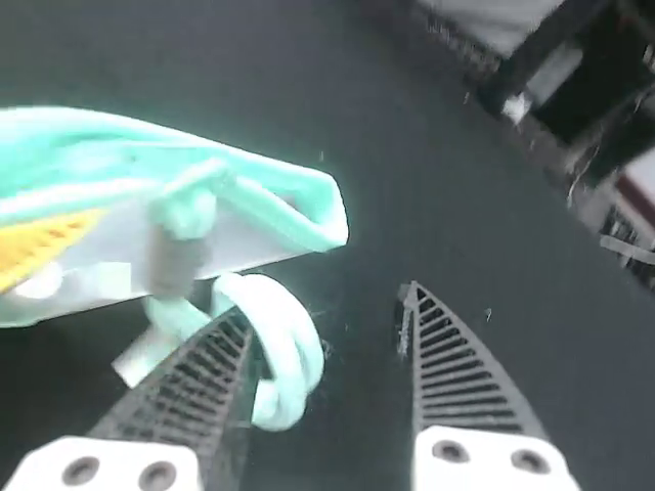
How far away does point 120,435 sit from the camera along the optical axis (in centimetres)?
8.0

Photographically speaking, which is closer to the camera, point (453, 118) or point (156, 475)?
point (156, 475)

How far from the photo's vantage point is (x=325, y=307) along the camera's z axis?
1.093 ft

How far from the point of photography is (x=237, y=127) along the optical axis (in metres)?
0.38

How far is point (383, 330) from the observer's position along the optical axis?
13.33 inches

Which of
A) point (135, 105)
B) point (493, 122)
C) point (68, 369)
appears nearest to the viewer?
point (68, 369)

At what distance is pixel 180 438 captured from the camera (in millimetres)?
79

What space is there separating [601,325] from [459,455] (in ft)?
1.26

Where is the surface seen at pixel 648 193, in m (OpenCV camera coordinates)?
(1.011, -0.141, 1.439)

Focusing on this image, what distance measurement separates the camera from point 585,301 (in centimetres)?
40.5

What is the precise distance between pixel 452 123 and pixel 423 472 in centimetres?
41.8

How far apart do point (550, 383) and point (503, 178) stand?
0.610 ft

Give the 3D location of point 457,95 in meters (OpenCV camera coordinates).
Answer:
(0.138, -0.145, 0.469)

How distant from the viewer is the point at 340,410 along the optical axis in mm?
307

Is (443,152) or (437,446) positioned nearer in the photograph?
(437,446)

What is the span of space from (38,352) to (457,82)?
433 mm

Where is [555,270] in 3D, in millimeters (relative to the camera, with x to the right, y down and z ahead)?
(206, 27, 410)

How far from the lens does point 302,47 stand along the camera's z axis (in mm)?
434

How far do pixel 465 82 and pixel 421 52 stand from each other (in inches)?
2.16

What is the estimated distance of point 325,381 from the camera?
31.2cm

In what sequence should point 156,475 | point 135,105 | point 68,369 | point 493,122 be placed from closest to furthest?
point 156,475
point 68,369
point 135,105
point 493,122

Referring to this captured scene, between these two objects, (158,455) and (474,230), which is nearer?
(158,455)

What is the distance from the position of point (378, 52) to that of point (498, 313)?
27.4 centimetres
